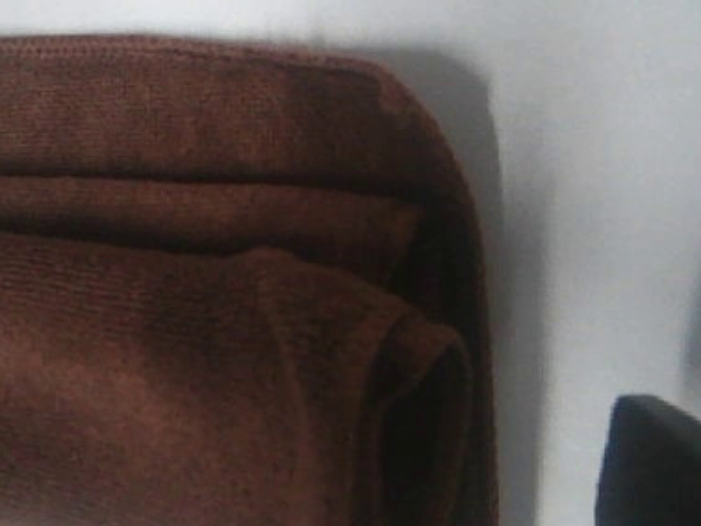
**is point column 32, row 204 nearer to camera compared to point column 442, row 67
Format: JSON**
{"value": false}

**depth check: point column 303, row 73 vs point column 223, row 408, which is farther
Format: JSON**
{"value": "point column 303, row 73"}

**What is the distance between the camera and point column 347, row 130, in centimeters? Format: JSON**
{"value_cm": 15.8}

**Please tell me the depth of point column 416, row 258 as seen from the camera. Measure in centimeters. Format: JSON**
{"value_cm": 15.4}

